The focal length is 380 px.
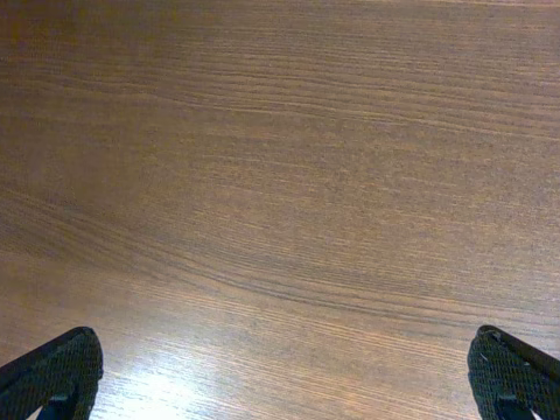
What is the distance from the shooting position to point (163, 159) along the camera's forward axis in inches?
14.56

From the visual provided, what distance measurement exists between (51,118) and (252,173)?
0.761 ft

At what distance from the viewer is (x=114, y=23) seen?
387mm

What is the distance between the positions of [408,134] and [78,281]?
351 millimetres

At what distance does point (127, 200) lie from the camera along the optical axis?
1.242ft

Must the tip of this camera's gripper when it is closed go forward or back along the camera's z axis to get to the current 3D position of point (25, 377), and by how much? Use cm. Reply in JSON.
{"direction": "back", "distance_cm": 2.5}

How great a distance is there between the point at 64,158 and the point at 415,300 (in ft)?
1.22

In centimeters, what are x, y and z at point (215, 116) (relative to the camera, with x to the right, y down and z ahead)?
(-6.1, -8.8, 35.7)

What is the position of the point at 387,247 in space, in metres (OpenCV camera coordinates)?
(0.091, 0.032, 0.317)

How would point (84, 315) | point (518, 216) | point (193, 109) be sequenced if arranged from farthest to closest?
point (84, 315) → point (193, 109) → point (518, 216)

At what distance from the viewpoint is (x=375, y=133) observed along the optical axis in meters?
0.32

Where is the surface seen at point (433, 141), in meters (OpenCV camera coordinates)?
(0.127, -0.056, 0.310)

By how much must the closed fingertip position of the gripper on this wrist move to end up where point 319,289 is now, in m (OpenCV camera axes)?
(0.033, 0.036, 0.235)

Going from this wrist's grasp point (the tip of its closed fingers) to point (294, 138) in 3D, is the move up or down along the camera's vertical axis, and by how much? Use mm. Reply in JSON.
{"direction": "up", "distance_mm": 98}

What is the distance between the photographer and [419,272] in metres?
0.31

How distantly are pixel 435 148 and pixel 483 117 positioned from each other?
4.4 cm

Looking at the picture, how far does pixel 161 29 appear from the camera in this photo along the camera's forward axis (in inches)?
14.71

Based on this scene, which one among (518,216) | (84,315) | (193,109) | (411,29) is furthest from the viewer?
(84,315)

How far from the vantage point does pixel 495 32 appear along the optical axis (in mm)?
300

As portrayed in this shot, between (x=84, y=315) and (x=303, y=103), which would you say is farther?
(x=84, y=315)

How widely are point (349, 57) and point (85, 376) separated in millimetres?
312

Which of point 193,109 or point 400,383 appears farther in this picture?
point 193,109

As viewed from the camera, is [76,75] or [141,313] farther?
[76,75]

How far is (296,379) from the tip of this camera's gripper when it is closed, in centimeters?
26.5

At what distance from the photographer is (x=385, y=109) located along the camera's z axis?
32.0 centimetres

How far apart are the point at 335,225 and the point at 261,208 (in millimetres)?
68

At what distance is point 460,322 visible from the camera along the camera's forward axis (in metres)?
0.30
